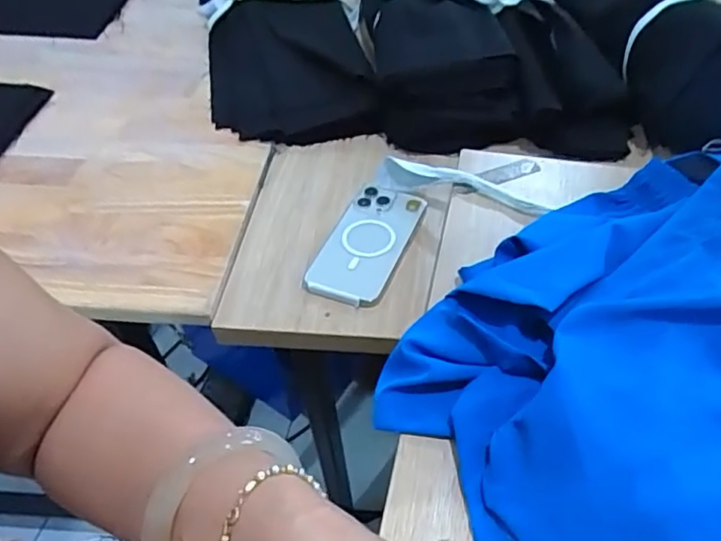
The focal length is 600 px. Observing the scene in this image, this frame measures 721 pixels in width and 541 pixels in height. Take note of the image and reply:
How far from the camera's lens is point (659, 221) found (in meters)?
0.475

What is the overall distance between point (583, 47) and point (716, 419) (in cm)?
55.9

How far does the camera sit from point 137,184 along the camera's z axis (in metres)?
0.694

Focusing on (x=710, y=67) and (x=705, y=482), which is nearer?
(x=705, y=482)

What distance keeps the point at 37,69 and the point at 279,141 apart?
0.375m

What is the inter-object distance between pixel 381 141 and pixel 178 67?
0.329m

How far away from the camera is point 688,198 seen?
48.9cm

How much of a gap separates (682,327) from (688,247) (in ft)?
0.286

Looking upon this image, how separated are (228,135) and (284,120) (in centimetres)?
7.1

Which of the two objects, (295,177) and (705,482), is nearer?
(705,482)

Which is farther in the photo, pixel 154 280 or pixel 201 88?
pixel 201 88

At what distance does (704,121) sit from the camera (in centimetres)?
67.0

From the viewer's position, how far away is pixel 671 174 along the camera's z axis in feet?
1.675

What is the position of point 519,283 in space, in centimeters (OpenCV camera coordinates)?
(11.8, 1.0, 42.8)

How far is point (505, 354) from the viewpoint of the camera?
0.410m

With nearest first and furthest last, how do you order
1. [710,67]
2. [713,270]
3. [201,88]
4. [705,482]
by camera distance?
[705,482] < [713,270] < [710,67] < [201,88]

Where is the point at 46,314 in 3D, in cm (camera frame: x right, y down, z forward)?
(-14.9, 2.2, 30.2)

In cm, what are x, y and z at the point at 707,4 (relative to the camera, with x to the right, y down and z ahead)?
(41.2, -31.4, 68.7)

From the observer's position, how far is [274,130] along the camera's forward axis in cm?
73.6

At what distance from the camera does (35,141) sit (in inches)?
29.69

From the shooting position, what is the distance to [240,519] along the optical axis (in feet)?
0.680

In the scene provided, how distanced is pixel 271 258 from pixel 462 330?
0.833ft

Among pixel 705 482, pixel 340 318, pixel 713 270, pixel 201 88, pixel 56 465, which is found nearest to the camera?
pixel 56 465
